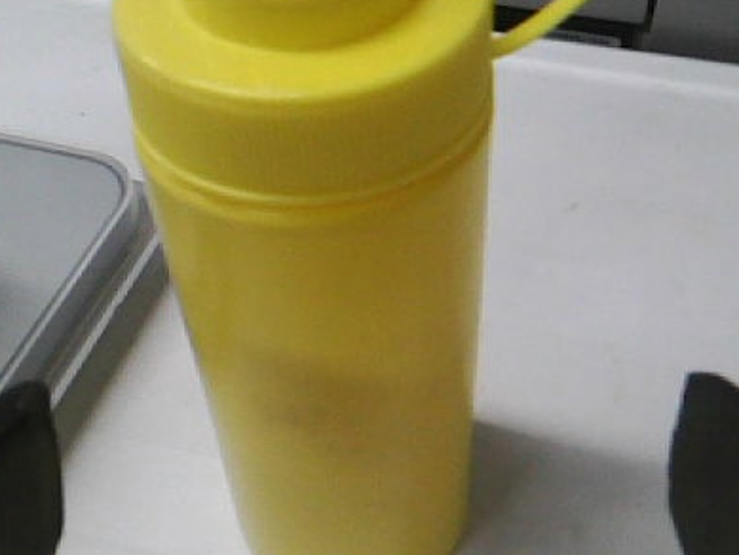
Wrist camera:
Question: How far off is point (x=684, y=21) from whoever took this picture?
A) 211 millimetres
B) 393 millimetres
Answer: B)

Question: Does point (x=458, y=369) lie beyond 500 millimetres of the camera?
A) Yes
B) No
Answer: B)

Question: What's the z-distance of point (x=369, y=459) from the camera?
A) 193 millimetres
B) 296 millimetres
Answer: A)

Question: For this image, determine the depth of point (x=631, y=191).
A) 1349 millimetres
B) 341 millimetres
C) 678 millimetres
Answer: B)

